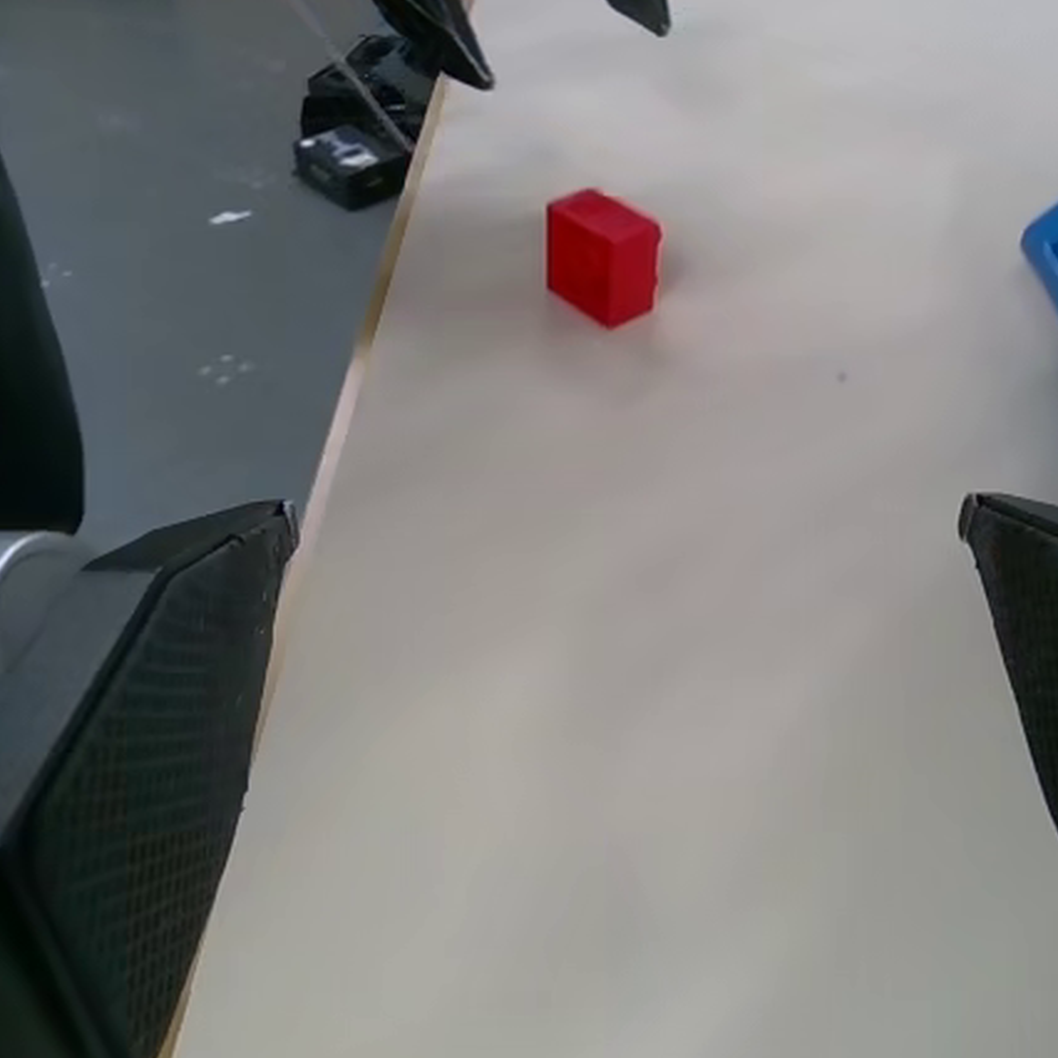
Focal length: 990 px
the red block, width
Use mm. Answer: About 36 mm, judging by the image.
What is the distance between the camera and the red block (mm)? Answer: Around 291 mm.
